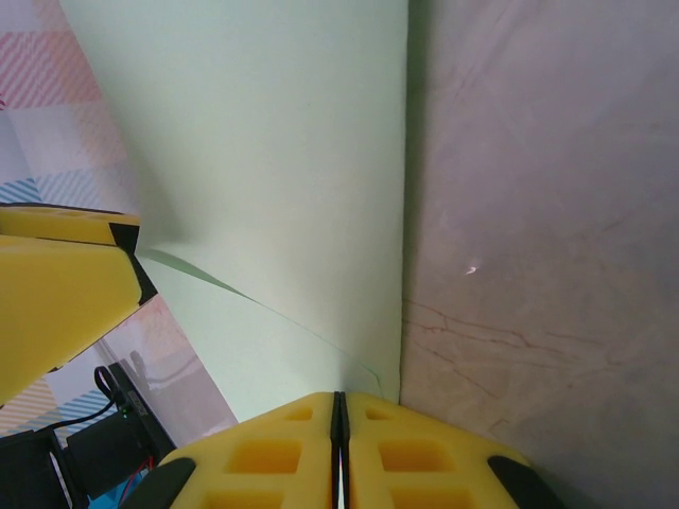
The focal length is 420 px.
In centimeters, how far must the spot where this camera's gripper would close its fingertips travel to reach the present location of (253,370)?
5.0

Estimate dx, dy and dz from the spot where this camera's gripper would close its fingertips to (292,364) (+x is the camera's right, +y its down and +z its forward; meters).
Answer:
(-0.013, -0.006, 0.019)

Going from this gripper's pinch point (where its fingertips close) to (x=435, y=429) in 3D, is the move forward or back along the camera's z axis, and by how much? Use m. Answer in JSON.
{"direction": "back", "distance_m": 0.022}

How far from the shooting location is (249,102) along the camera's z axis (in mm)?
84

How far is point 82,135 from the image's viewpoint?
22.5 cm

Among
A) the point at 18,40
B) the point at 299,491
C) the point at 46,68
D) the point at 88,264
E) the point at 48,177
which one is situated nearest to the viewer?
the point at 299,491

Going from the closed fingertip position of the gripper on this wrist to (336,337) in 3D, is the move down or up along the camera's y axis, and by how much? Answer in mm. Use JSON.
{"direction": "up", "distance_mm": 17}

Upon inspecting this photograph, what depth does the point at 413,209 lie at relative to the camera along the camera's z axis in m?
0.06

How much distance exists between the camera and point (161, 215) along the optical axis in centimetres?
13.5

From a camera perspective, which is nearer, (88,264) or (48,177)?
(88,264)

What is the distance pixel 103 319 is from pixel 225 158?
4.8cm

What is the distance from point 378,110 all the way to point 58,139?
0.30 metres

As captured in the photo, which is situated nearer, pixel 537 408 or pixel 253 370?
pixel 537 408

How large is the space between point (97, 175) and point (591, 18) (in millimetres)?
245

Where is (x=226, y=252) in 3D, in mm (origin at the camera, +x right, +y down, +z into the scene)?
(-30, -1, 115)

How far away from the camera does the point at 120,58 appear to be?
133 millimetres

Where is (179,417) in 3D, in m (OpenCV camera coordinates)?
(-0.104, 0.108, 0.278)

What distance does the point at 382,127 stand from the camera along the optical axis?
0.06 metres

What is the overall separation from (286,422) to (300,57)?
0.207 feet

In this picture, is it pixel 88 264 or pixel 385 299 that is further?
pixel 88 264

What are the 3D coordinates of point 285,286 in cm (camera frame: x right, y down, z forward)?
(-1.2, 0.7, 10.0)

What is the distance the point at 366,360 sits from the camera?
86 mm

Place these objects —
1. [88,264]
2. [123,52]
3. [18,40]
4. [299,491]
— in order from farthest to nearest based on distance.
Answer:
1. [18,40]
2. [123,52]
3. [88,264]
4. [299,491]

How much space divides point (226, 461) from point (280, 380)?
0.196ft

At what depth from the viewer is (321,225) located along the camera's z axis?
0.264ft

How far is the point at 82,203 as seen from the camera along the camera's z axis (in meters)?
0.29
